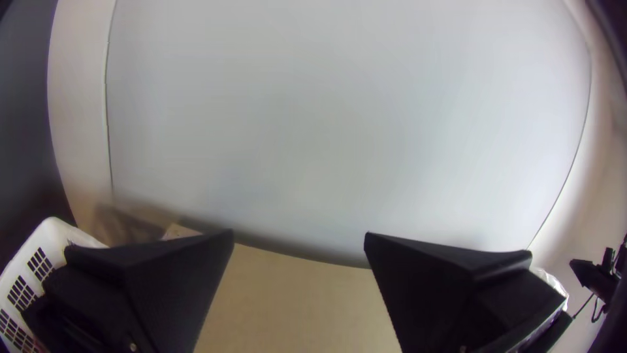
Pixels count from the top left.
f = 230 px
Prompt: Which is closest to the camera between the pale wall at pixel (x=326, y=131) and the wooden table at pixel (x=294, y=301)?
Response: Weighing the pale wall at pixel (x=326, y=131) against the wooden table at pixel (x=294, y=301) for camera distance, the nearer is the wooden table.

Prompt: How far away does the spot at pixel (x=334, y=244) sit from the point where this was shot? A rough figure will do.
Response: In this image, the depth of the spot at pixel (x=334, y=244) is roughly 64 cm.

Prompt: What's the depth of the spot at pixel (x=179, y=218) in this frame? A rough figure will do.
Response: From the look of it, the spot at pixel (x=179, y=218) is 64 cm from the camera.

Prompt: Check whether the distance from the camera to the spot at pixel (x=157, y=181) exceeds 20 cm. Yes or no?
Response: Yes.

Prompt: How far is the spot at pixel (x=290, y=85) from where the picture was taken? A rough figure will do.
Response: The image puts the spot at pixel (x=290, y=85) at a depth of 44 cm.

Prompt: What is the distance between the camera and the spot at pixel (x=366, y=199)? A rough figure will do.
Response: Measured from the camera, the spot at pixel (x=366, y=199) is 56 cm away.

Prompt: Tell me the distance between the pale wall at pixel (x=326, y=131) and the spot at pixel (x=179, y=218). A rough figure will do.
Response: As the crow flies, the pale wall at pixel (x=326, y=131) to the spot at pixel (x=179, y=218) is 51 cm.

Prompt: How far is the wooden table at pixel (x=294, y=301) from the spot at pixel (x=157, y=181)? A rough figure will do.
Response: As the crow flies, the wooden table at pixel (x=294, y=301) to the spot at pixel (x=157, y=181) is 50 cm.

